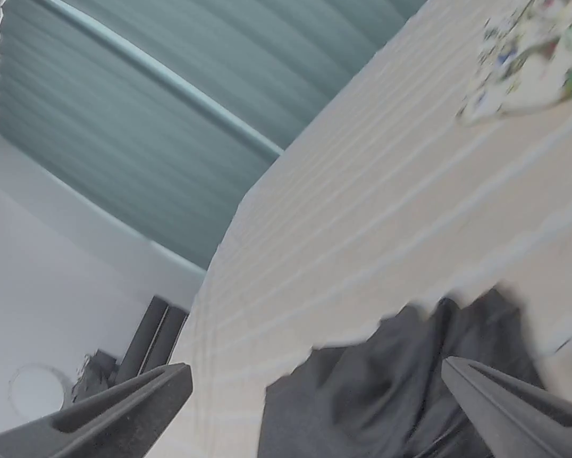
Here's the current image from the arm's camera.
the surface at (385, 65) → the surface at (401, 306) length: 83 cm.
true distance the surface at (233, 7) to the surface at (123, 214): 195 cm.
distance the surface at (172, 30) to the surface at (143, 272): 193 cm.
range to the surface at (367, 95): 75 cm.
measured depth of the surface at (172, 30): 131 cm.
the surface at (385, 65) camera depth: 78 cm.
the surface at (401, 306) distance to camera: 25 cm.
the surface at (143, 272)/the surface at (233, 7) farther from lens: The surface at (143, 272).
